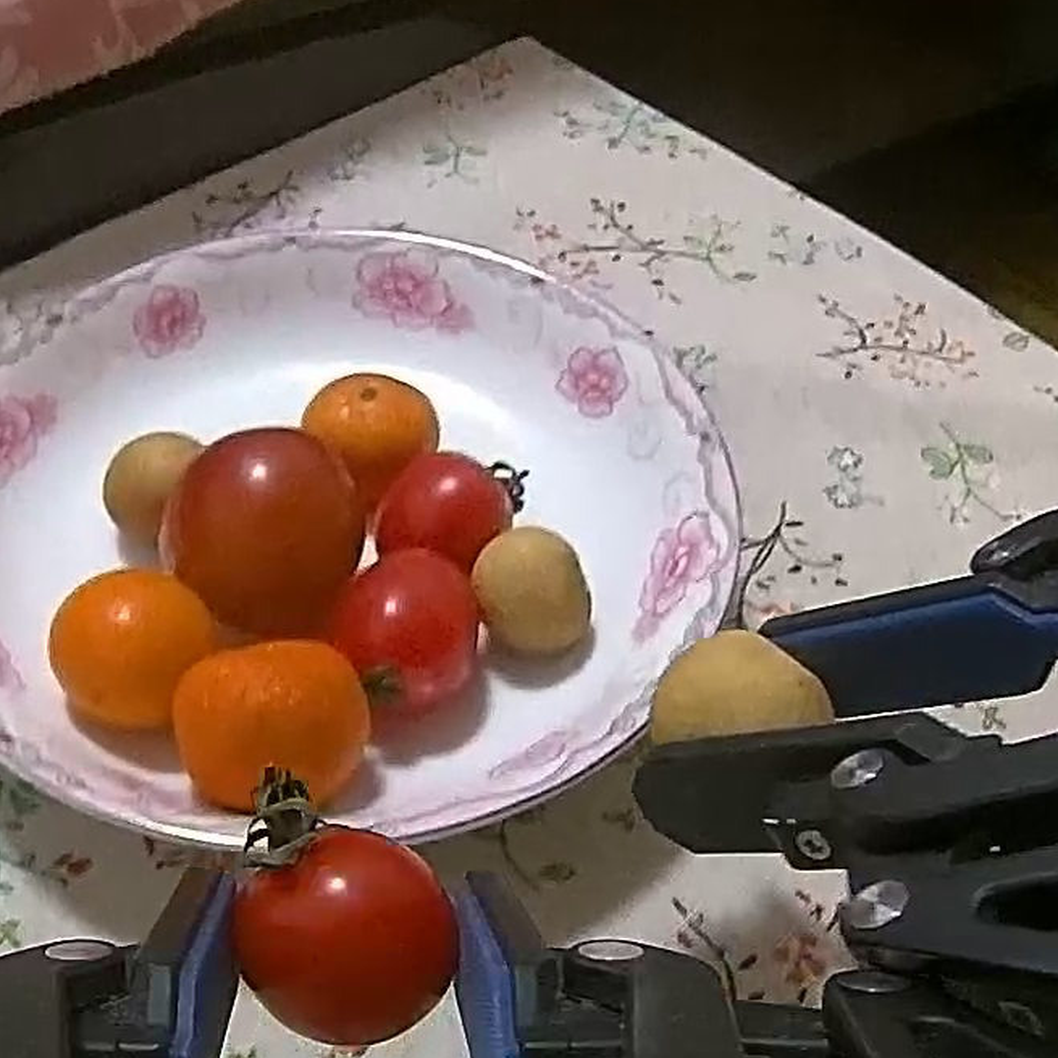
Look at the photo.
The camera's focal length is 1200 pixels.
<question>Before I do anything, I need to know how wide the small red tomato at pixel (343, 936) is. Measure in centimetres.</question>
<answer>around 2.6 centimetres</answer>
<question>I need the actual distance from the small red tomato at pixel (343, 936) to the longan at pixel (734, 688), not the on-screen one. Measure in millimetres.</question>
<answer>around 72 millimetres</answer>
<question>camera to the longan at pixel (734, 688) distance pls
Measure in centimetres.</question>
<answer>around 17.0 centimetres</answer>
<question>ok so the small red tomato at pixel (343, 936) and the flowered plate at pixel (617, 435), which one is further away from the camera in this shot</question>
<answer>the flowered plate</answer>
